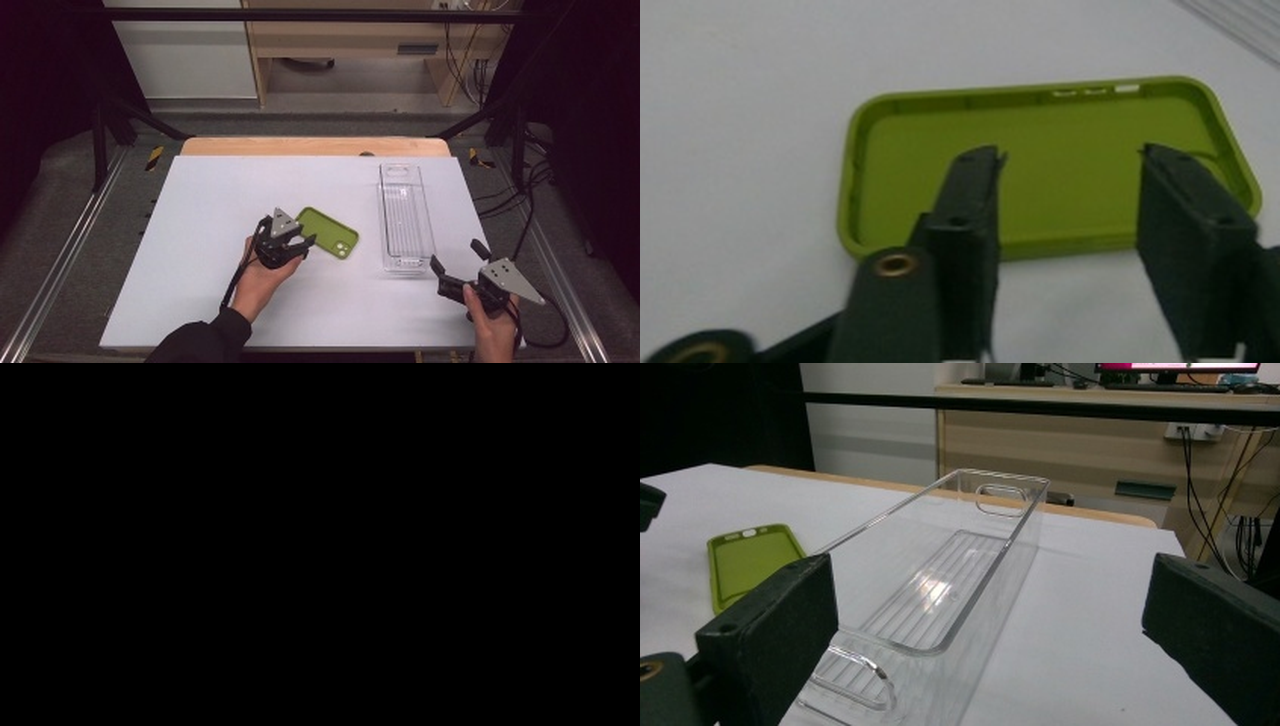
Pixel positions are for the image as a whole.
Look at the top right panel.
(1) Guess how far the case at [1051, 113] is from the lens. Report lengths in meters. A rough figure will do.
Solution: 0.21
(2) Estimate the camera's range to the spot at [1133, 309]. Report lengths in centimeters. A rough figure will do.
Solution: 16
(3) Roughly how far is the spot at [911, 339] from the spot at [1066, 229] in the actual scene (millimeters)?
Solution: 126
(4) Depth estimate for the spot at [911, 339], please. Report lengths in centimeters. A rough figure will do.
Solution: 6
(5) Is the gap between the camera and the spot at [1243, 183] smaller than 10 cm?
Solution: Nope.
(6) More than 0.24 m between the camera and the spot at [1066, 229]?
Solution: Nope.
